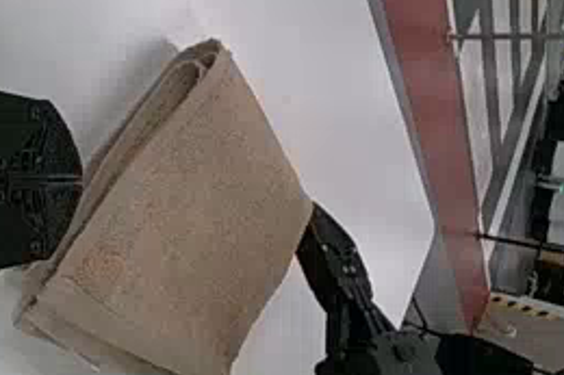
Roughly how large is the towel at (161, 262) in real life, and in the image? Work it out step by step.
Actual size ≈ 20.1 cm
Edges: (111, 367), (248, 84)
Apparent size = √((248 - 111)² + (367 - 84)²) = 314 px
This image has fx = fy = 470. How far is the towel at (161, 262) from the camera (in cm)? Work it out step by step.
Distance from the camera = focal length × actual size / apparent size = 470 × 20.1 / 314 = 30.1 cm
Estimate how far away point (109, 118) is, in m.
0.289
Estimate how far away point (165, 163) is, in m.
0.285
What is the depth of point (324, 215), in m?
0.418
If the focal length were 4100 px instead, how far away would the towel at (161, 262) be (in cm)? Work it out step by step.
Distance from the camera = focal length × actual size / apparent size = 4100 × 20.1 / 314 = 262.5 cm
